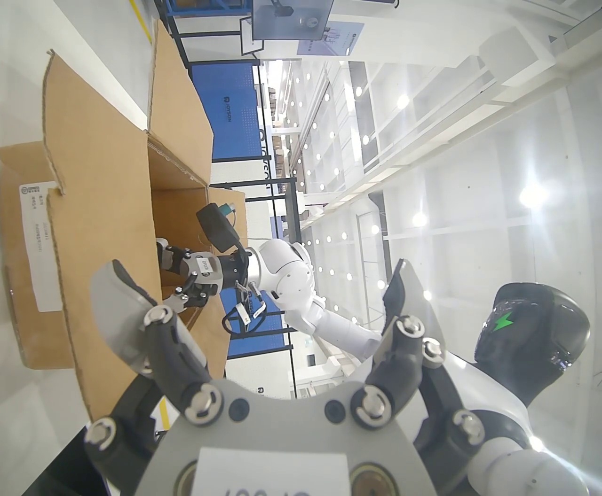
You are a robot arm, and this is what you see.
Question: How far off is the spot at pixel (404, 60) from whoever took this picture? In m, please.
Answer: Roughly 2.971 m

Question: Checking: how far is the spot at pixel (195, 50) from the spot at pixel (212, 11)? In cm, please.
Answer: Roughly 77.1 cm

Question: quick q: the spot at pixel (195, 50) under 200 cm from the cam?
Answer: No

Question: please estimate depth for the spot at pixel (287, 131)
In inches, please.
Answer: Roughly 234.4 in

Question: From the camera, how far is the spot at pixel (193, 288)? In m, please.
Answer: Roughly 0.326 m

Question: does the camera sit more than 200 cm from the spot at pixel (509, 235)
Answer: Yes

